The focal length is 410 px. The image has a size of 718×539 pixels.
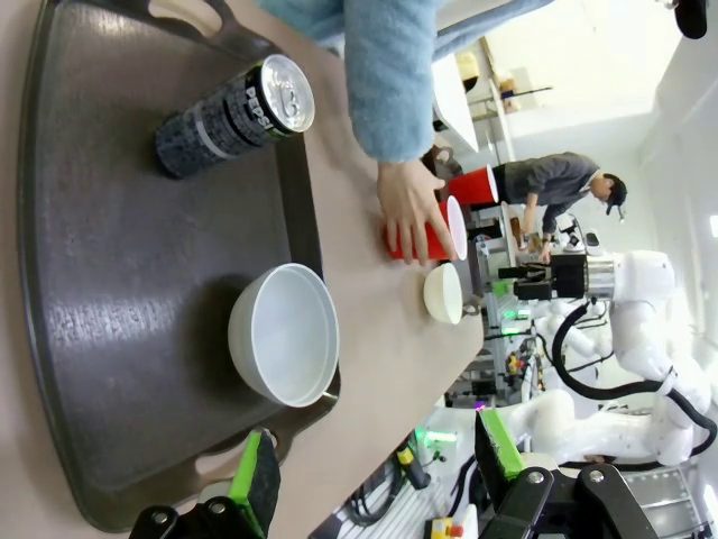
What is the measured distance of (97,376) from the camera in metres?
0.213

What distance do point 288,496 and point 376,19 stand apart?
50.4cm

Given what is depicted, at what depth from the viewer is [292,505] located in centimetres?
33.9

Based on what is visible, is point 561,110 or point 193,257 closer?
point 193,257

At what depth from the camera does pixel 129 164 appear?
0.246 meters

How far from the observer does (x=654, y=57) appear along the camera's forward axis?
2697mm

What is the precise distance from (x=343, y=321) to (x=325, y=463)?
0.521 ft

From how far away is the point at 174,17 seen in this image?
10.95 inches

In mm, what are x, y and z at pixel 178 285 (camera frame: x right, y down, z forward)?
(-124, 5, 278)

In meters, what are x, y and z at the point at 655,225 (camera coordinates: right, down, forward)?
(3.018, -0.525, 3.204)

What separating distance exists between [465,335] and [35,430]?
841mm

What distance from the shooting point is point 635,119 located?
2995mm

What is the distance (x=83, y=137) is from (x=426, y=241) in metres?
0.433

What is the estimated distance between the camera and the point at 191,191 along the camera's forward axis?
0.294 meters

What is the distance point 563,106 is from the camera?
329.2 cm

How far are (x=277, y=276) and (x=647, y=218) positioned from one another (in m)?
4.302

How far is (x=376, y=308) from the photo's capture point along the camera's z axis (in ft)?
1.752

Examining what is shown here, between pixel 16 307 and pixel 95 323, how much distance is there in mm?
55

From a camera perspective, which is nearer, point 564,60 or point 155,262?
point 155,262

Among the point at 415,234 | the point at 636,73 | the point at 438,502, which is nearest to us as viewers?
the point at 415,234

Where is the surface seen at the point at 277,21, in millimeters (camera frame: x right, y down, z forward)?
(-88, -312, 424)

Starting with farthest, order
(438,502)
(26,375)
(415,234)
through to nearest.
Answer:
1. (438,502)
2. (415,234)
3. (26,375)

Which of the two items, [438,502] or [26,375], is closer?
[26,375]
